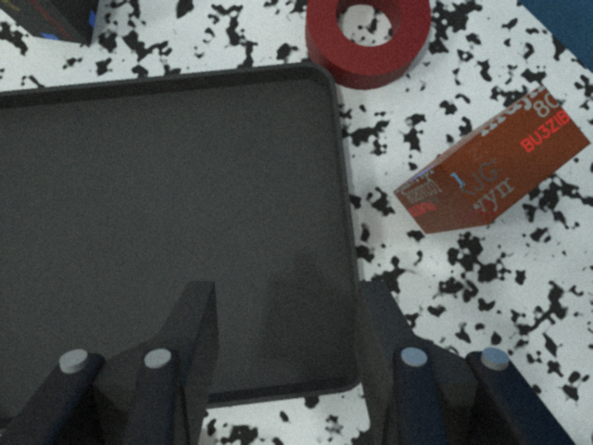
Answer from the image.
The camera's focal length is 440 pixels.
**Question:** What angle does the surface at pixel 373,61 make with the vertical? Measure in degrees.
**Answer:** 90 degrees.

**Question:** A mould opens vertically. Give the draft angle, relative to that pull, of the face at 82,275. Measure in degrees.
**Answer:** 90 degrees.

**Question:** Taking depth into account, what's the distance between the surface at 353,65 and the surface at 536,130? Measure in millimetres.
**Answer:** 89 mm.

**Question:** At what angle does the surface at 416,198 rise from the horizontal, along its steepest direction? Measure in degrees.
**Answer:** 90 degrees.

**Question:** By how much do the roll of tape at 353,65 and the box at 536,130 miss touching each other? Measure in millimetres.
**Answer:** 45 mm.

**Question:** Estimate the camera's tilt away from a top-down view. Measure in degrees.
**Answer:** 4 degrees.

